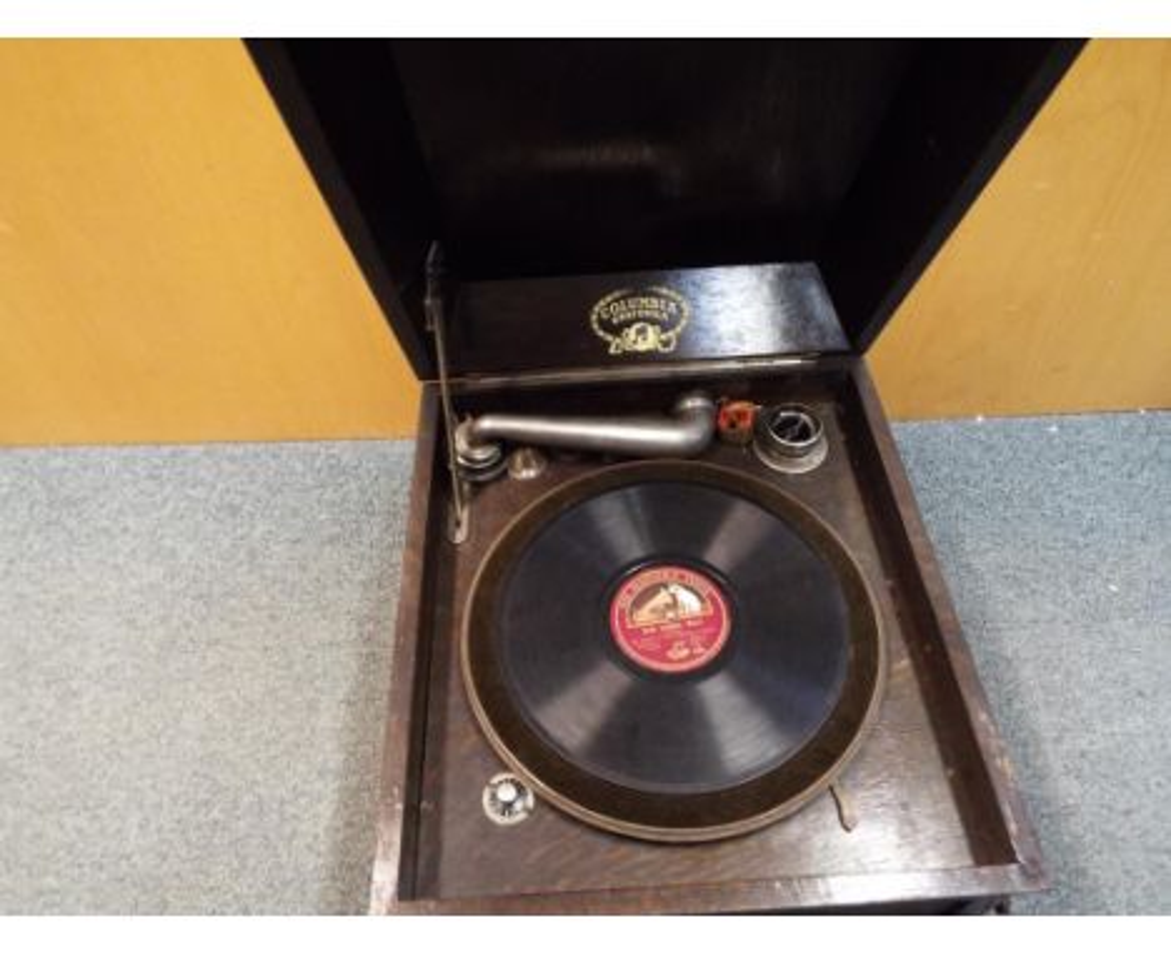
Quick question, how long is the chrome tonearm? Answer in a sentence.
Answer:
Measured along its longest side, the chrome tonearm is about 19.7cm.
What's the camera depth reading for the chrome tonearm? Answer in a sentence.
Answer:
The chrome tonearm appears at a camera distance of 73.6cm.
